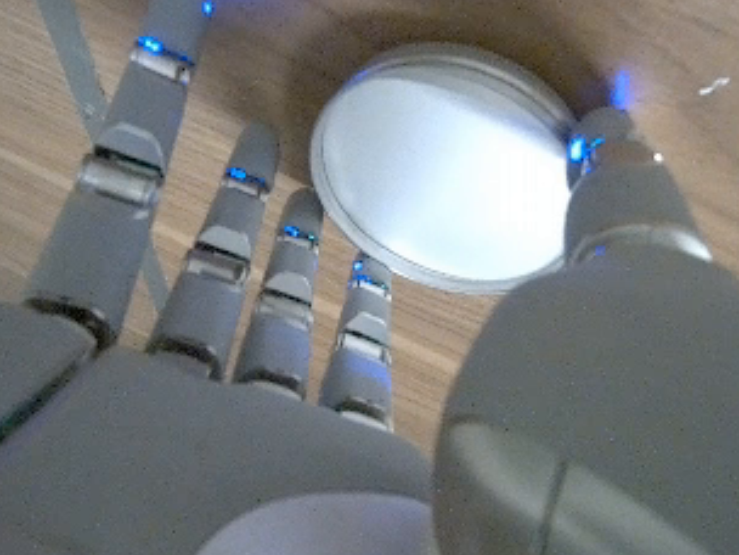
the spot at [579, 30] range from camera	5.2 in.
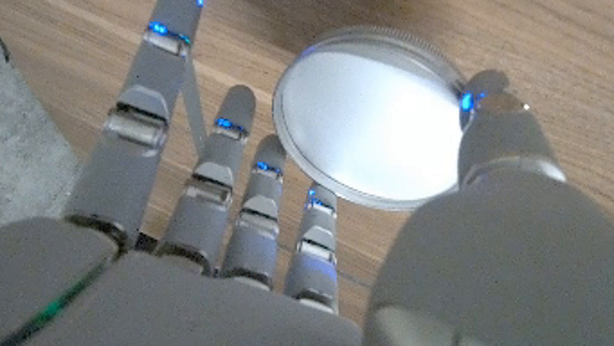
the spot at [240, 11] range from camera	10.8 in.
